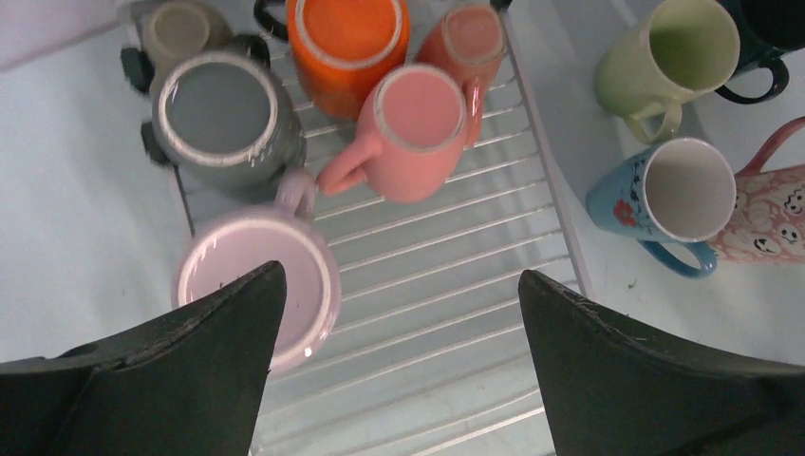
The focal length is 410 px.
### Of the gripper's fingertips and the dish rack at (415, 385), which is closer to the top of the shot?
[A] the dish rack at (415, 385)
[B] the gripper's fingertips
B

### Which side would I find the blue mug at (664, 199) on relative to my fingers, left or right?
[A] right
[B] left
A

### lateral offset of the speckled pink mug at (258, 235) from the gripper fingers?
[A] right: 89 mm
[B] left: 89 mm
B

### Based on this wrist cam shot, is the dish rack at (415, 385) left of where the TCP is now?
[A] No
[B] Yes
A

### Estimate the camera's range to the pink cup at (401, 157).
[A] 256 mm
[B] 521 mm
A

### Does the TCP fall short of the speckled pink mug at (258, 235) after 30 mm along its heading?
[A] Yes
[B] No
A

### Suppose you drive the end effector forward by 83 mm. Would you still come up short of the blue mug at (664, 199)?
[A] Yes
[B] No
A

